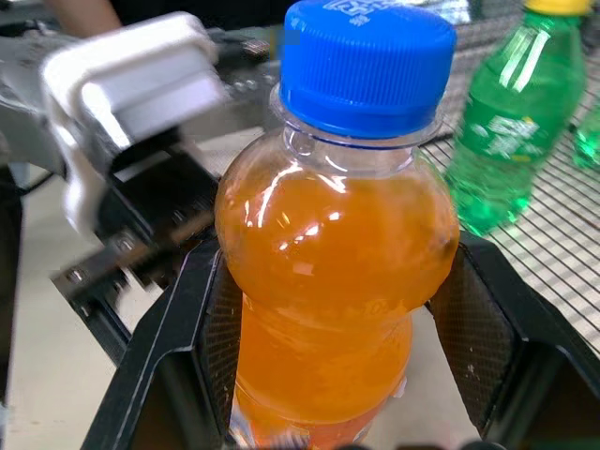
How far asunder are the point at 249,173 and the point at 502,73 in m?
0.197

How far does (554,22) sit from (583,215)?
0.165 m

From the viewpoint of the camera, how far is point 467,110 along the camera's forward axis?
0.228m

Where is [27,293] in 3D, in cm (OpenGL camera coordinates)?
(-17.7, -4.7, -24.1)

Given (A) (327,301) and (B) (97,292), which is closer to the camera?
(A) (327,301)

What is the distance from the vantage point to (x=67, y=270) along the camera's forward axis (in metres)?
0.122

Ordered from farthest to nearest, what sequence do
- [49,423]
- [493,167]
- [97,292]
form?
[493,167] → [49,423] → [97,292]

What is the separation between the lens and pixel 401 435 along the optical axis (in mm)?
170

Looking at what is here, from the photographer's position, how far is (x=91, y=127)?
9.7 centimetres

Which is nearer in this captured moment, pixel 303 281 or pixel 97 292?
pixel 303 281

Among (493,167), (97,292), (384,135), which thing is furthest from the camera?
(493,167)

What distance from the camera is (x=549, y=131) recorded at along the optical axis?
211mm

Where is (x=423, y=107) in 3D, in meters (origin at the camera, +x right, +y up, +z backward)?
(0.020, 0.018, -0.058)

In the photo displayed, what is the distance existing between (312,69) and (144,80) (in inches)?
2.39

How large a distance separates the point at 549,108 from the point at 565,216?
121mm

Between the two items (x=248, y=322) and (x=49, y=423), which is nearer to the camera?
(x=248, y=322)

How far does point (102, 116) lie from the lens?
0.093m

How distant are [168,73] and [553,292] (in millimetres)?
256

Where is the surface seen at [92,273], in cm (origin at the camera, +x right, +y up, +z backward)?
(-6.7, -1.7, -12.1)

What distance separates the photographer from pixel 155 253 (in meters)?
0.133

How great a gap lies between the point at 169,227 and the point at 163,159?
1.10 inches

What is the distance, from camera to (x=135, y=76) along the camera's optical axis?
9.6cm

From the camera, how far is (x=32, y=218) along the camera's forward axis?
0.289 meters
